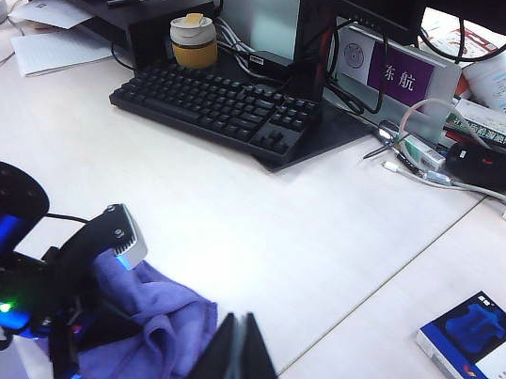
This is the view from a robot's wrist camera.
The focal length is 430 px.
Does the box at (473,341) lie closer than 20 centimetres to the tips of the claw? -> no
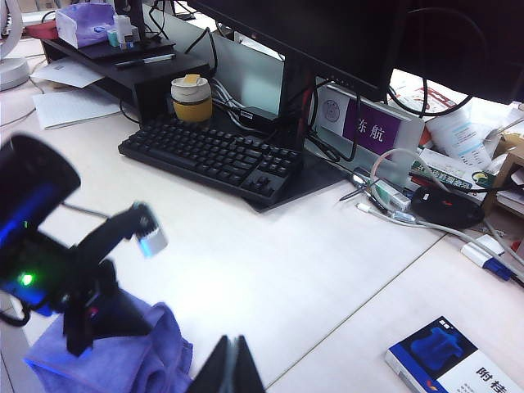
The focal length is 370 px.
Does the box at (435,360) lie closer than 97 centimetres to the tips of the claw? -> yes
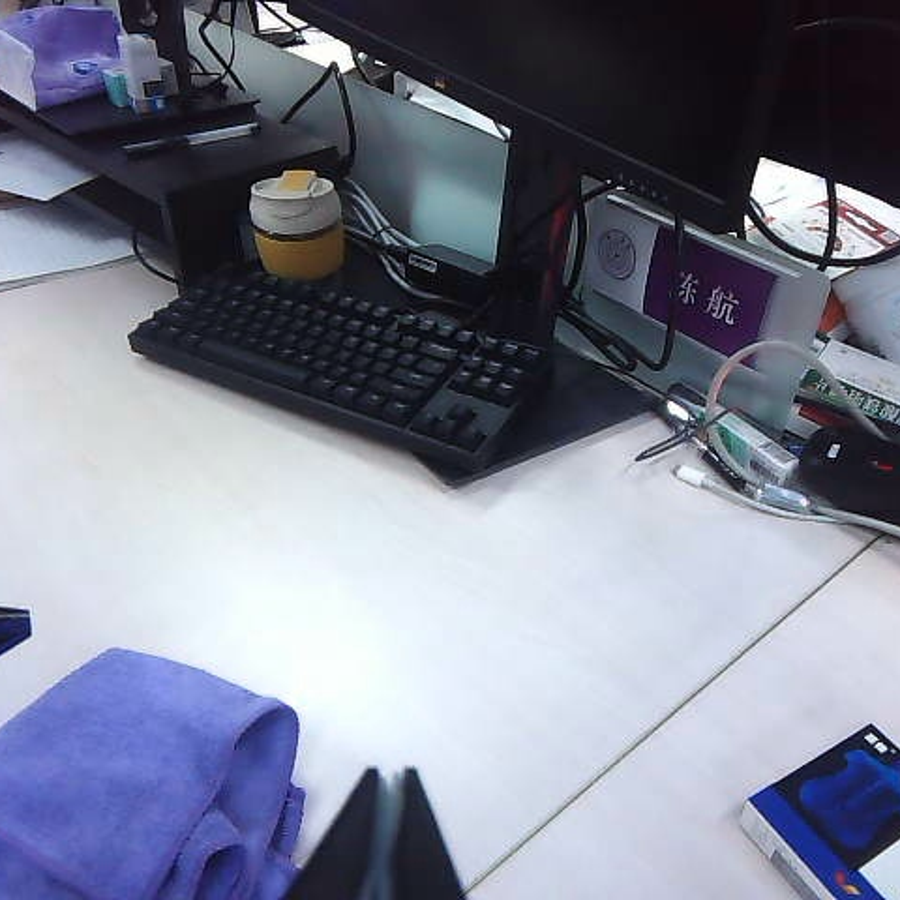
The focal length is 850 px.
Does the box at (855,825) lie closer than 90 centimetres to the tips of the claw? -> yes
